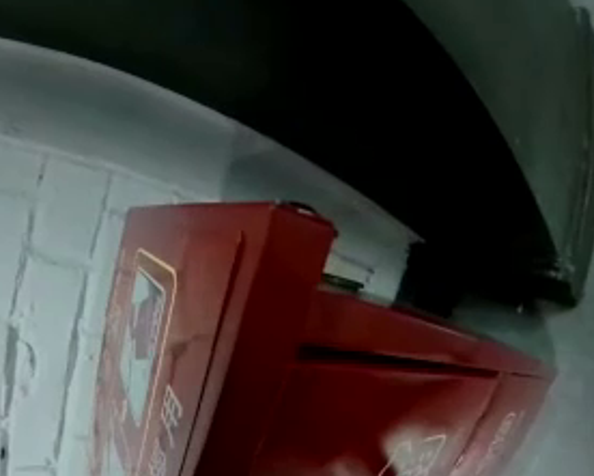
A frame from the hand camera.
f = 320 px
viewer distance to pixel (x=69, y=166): 23.7 centimetres
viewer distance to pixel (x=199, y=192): 30.7 centimetres
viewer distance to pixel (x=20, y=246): 21.6 centimetres
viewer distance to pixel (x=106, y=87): 24.3 centimetres
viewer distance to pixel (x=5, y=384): 20.4 centimetres
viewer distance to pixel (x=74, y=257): 24.4 centimetres
